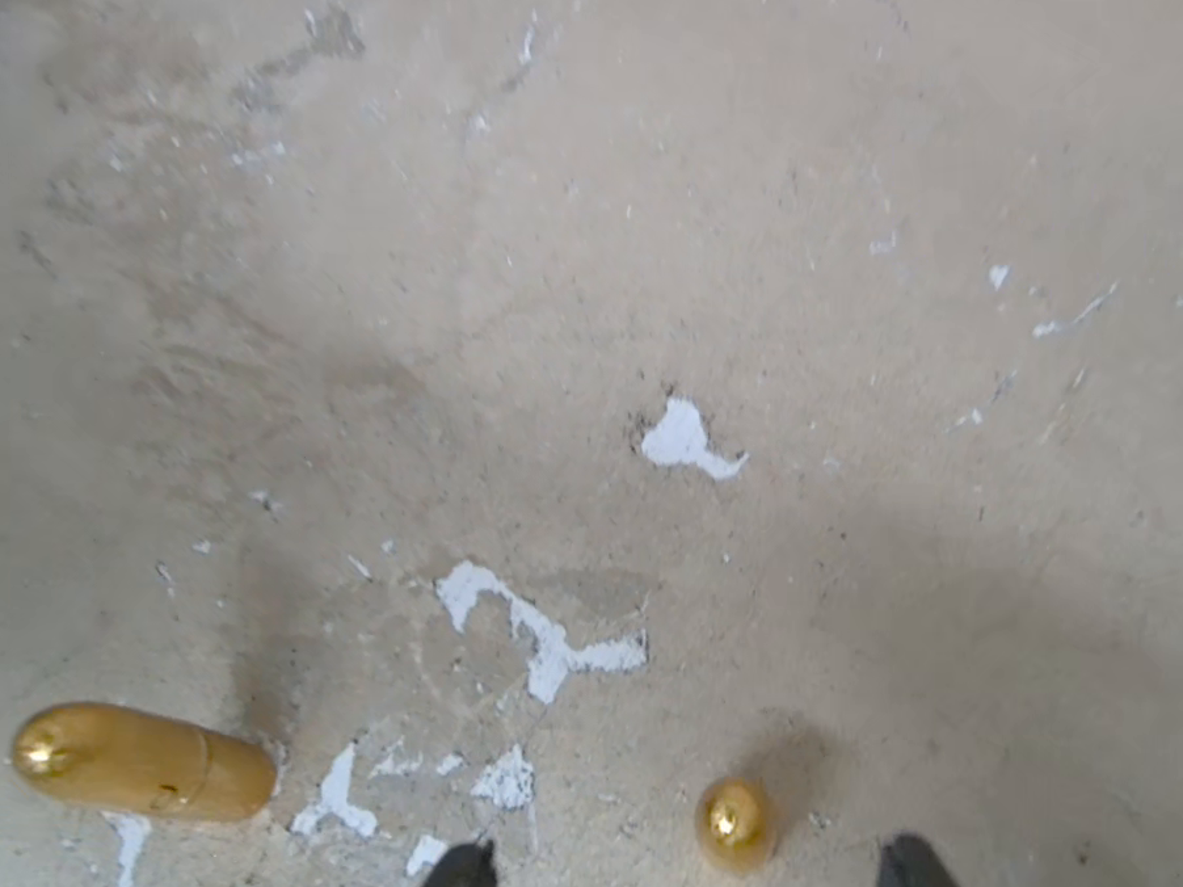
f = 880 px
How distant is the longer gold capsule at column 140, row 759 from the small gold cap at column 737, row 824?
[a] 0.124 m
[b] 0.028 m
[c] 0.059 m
a
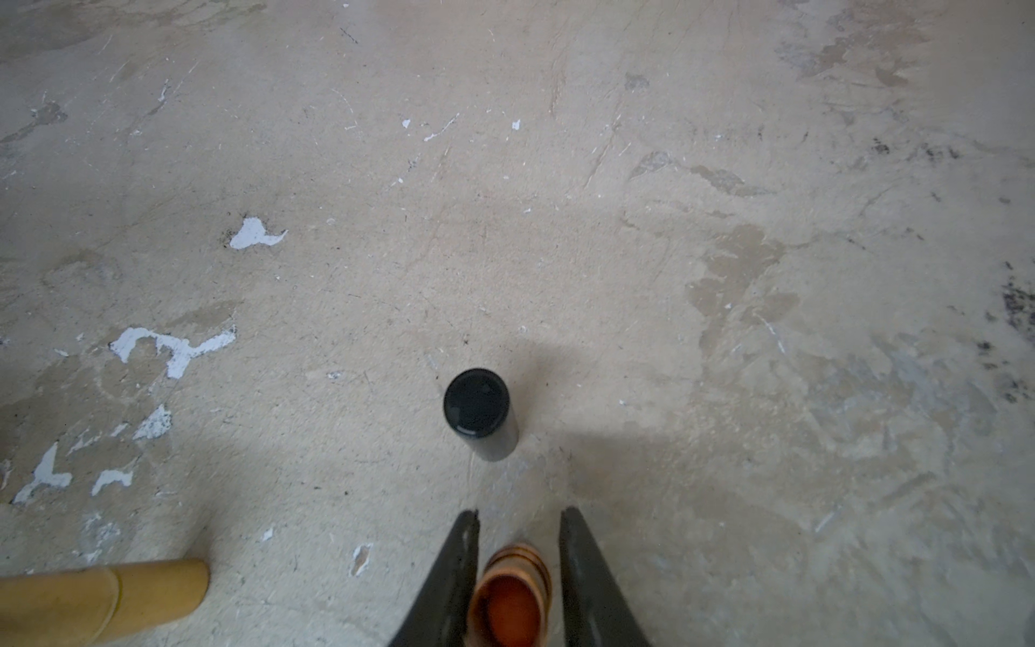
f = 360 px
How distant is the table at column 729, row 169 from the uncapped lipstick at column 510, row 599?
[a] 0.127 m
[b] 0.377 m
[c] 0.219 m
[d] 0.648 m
c
